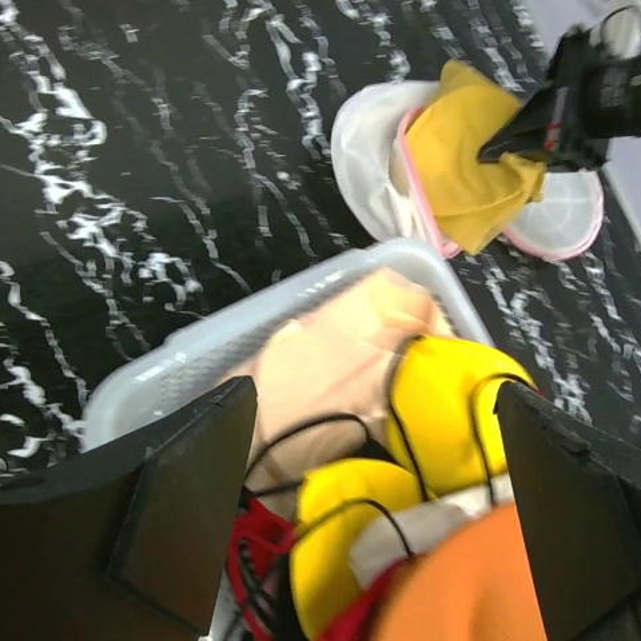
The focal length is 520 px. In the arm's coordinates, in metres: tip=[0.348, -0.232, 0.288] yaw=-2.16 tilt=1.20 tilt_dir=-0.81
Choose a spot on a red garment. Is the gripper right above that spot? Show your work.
Red garment: at (354, 617)
Where the gripper would land: (200, 440)
Offset right in the image ~ 0.055 m
Offset up in the image ~ -0.092 m
Image right, in the arm's axes = (cos(yaw), sin(yaw)) = (cos(-2.16), sin(-2.16)) = (-0.556, -0.831)
Image up, in the arm's axes = (-sin(yaw), cos(yaw)) = (0.831, -0.556)
Move = offset right * image right + offset up * image up = 0.055 * (-0.556, -0.831) + (-0.092) * (0.831, -0.556) = (-0.107, 0.005) m
Target = tip + move = (0.348, -0.232) + (-0.107, 0.005) = (0.241, -0.227) m
Distance to move = sqrt((-0.107)**2 + 0.005**2) = 0.107 m
Lined up (within 0.02 m)? 0.107 >= 0.02, so no
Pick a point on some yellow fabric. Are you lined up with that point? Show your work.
Yellow fabric: at (477, 199)
Where the gripper would land: (200, 440)
Offset right in the image ~ 0.202 m
Offset up in the image ~ 0.214 m
Image right, in the arm's axes = (cos(yaw), sin(yaw)) = (cos(-2.16), sin(-2.16)) = (-0.556, -0.831)
Image up, in the arm's axes = (-sin(yaw), cos(yaw)) = (0.831, -0.556)
Move = offset right * image right + offset up * image up = 0.202 * (-0.556, -0.831) + 0.214 * (0.831, -0.556) = (0.066, -0.287) m
Target = tip + move = (0.348, -0.232) + (0.066, -0.287) = (0.414, -0.519) m
Distance to move = sqrt(0.066**2 + (-0.287)**2) = 0.294 m
Lined up (within 0.02 m)? 0.294 >= 0.02, so no
